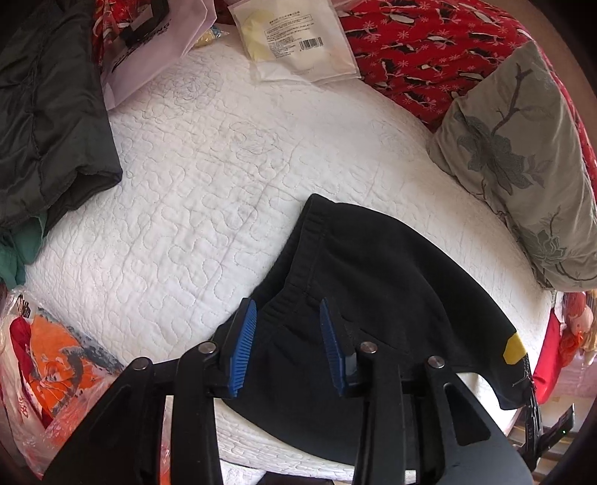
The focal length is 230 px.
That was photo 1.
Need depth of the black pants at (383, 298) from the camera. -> 21.6 cm
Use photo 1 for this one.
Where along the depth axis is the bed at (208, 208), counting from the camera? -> 22.2 cm
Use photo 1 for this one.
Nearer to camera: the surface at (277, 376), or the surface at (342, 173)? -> the surface at (277, 376)
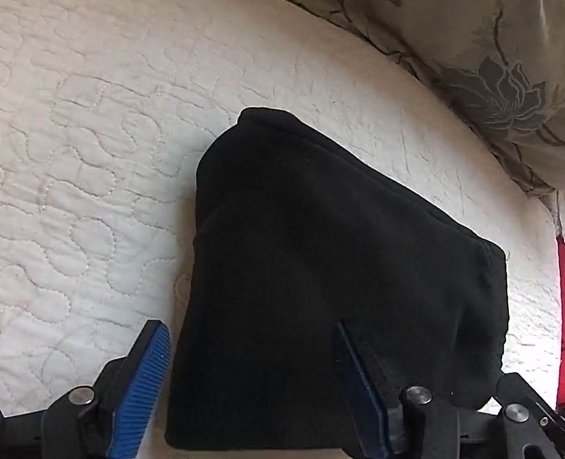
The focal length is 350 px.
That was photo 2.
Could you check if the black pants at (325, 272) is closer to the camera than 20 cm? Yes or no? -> yes
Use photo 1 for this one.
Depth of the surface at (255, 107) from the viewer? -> 25.1 cm
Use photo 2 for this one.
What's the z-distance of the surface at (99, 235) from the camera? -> 15.6 cm
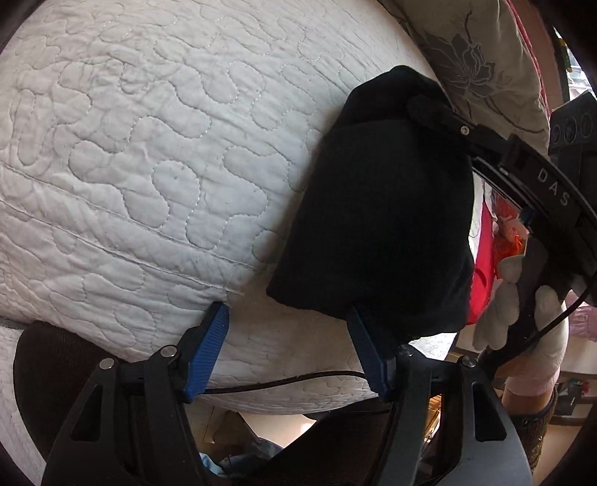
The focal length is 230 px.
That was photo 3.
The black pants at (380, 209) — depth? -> 10.5 cm
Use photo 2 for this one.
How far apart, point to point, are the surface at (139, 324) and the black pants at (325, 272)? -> 9.1 cm
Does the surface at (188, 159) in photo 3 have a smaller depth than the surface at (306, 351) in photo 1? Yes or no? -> yes
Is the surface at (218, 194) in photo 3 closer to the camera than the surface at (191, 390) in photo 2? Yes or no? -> yes
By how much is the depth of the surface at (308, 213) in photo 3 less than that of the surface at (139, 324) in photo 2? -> 4.4 cm
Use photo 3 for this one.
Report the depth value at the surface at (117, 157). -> 6.6 cm
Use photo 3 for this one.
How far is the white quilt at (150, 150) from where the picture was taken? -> 7.4 cm
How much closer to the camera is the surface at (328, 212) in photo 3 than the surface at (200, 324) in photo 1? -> 8.8 cm
